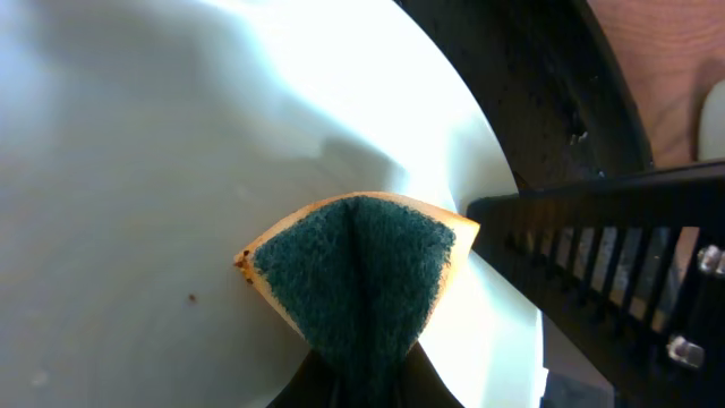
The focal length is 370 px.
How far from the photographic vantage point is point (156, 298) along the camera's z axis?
8.1 centimetres

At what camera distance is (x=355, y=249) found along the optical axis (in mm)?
77

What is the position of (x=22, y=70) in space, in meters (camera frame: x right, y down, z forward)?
(-0.066, -0.026, 0.070)

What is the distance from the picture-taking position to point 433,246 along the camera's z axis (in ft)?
0.252

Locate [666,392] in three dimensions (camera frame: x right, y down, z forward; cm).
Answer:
(6.3, 3.9, 7.6)

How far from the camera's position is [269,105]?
0.314ft

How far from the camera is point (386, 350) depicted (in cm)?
6.9

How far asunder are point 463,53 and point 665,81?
0.220 meters

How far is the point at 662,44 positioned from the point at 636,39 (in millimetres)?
46

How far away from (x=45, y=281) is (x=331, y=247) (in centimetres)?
5.6

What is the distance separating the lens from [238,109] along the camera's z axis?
9.2 centimetres

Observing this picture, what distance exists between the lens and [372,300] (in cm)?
7.3

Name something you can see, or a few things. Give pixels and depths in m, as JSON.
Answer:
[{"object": "sponge", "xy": [357, 272], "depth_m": 0.076}, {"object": "plate", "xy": [148, 147], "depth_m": 0.082}]

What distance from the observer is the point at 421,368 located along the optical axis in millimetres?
65

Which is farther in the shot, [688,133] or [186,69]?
[688,133]

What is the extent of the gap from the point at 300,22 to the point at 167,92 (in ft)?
0.121

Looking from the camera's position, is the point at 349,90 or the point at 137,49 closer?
the point at 137,49

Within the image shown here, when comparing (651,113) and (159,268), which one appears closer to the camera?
(159,268)
